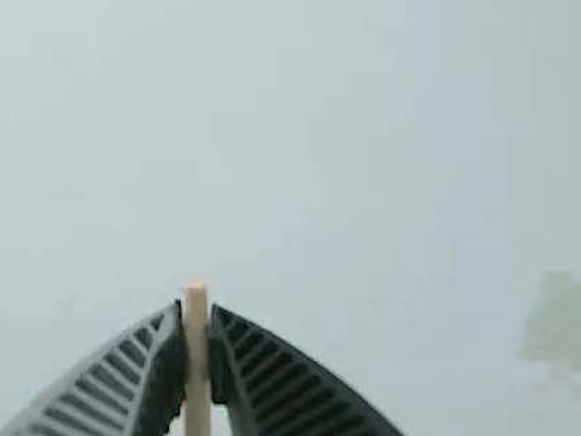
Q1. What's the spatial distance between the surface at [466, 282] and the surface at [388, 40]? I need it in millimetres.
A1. 211 millimetres

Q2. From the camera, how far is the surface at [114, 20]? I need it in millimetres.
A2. 524 millimetres

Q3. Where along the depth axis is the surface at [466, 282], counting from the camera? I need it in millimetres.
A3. 535 millimetres

